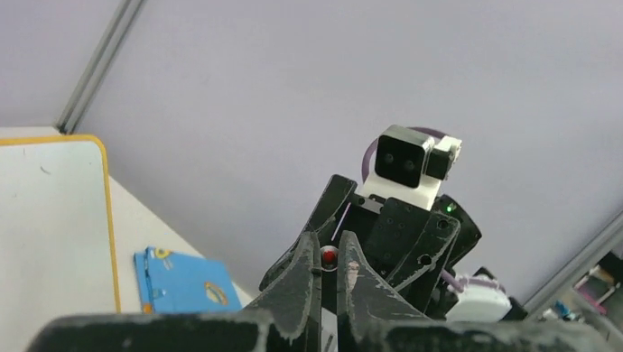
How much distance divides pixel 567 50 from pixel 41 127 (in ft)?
3.369

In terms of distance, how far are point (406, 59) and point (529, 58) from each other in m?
0.218

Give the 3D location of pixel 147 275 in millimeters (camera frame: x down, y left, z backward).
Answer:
(170, 277, -673)

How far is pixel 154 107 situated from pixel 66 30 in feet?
0.681

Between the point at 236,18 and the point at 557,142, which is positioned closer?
the point at 557,142

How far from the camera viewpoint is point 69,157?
0.425 m

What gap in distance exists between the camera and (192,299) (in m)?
0.684

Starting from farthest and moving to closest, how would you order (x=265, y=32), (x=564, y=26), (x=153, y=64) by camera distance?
(x=153, y=64)
(x=265, y=32)
(x=564, y=26)

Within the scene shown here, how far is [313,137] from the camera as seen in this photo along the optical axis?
31.62 inches

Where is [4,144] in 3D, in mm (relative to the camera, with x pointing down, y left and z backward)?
(-27, 270, -360)

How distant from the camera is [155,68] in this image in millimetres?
878

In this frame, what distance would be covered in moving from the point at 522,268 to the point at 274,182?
529 millimetres

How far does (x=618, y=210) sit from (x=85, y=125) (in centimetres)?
113.4

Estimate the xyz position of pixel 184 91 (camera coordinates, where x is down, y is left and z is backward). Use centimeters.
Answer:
(-18.1, 27.2, -86.7)

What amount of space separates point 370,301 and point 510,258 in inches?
29.93

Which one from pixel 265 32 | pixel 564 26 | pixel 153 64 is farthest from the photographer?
pixel 153 64

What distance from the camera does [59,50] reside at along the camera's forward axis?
0.808 m

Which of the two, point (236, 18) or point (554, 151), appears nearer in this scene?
point (554, 151)

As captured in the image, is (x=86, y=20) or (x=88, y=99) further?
(x=88, y=99)

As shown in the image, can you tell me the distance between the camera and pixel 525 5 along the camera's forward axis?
0.672 meters

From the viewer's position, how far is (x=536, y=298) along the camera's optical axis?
0.716 metres

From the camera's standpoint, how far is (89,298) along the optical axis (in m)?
0.456

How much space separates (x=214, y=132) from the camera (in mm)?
860
